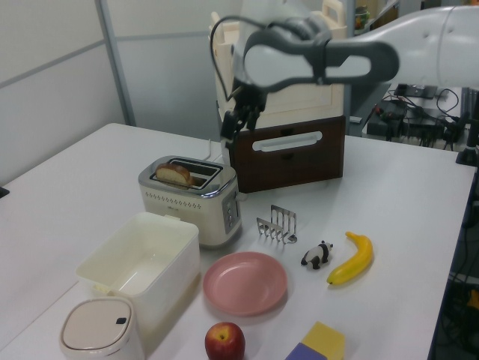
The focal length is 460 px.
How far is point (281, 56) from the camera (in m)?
0.717
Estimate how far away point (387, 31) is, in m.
0.650
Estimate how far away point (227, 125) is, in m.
0.944
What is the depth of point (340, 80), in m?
0.690
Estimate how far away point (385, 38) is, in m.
0.644
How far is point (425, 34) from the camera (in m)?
0.627
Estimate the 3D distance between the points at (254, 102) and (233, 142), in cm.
10.5
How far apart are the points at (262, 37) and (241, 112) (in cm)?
23.5
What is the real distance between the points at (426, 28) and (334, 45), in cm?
12.6
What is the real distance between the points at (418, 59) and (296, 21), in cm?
23.9
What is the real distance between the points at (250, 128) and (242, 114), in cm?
11.9
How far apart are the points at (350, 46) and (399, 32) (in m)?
0.068
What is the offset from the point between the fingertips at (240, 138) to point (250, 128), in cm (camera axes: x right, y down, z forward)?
2.3, -2.5, 2.7
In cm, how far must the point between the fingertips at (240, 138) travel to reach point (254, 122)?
5.0
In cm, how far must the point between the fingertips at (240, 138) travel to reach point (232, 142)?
5.6
